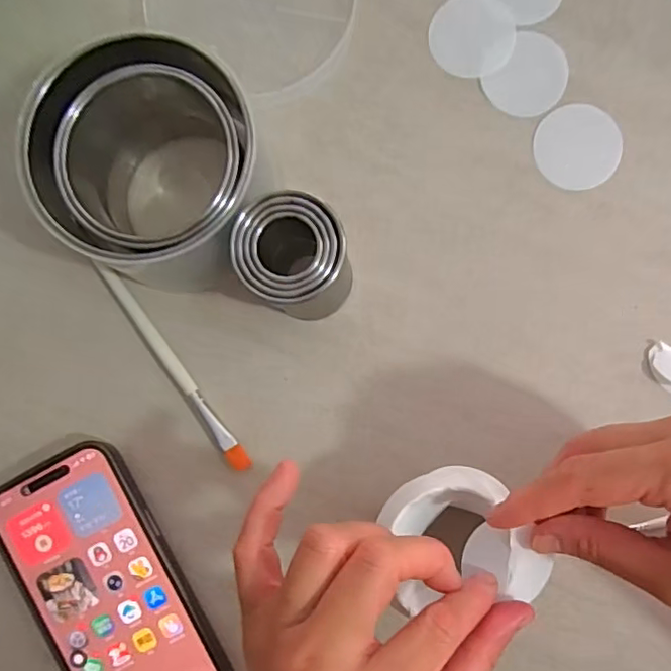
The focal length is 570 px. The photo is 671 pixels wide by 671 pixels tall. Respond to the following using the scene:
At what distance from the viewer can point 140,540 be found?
0.32 meters

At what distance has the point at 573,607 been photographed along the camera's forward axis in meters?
0.28

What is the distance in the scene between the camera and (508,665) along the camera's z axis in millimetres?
276

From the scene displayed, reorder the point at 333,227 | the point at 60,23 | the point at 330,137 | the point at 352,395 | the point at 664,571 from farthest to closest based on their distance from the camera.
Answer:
the point at 60,23
the point at 330,137
the point at 352,395
the point at 333,227
the point at 664,571

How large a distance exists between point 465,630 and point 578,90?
30.2 centimetres

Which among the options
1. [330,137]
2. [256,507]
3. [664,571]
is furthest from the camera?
[330,137]

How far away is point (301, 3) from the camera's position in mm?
377

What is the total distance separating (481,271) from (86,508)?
0.839 ft

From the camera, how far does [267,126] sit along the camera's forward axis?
0.36 metres

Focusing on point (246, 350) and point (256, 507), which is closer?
point (256, 507)

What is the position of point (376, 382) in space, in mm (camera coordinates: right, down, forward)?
(25, 29, 327)

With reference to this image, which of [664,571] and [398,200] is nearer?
[664,571]

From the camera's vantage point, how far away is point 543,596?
0.28 metres

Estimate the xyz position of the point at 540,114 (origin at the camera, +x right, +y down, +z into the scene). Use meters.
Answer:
(0.120, -0.124, 0.341)

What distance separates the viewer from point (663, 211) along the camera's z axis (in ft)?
1.03

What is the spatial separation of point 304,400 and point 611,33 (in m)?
0.28

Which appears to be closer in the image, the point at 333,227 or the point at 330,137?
the point at 333,227

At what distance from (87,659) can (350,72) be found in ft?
1.19

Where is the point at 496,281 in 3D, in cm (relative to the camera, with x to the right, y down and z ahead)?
(9.4, -2.9, 32.7)

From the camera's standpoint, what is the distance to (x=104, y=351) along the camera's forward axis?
1.176 feet

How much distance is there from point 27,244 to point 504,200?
278 millimetres

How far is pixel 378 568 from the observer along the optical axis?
0.652 ft

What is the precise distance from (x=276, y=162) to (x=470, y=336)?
0.490 feet
